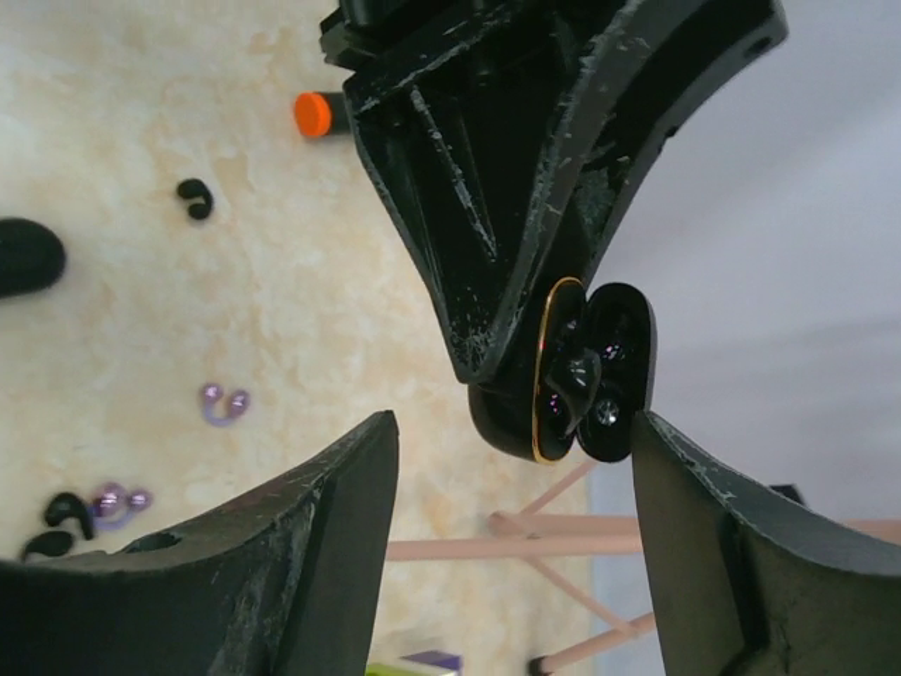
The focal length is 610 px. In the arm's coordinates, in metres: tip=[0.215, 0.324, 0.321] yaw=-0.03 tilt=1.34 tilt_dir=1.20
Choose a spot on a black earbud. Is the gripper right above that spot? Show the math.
Black earbud: pixel (65, 507)
Spot straight below the gripper: (51, 478)
Gap right in the image ~ 0.007 m
Gap up in the image ~ -0.015 m
Image right, in the arm's axes = (cos(yaw), sin(yaw)) = (cos(-0.03), sin(-0.03)) = (1.000, -0.030)
Image up, in the arm's axes = (-sin(yaw), cos(yaw)) = (0.030, 1.000)
Move = gap right * image right + gap up * image up = 0.007 * (1.000, -0.030) + (-0.015) * (0.030, 1.000) = (0.007, -0.015) m
Target = tip + move = (0.215, 0.324) + (0.007, -0.015) = (0.222, 0.309) m
Distance to move = sqrt(0.007**2 + (-0.015)**2) = 0.017 m
Lined up (within 0.02 m)? 0.017 < 0.02, so yes
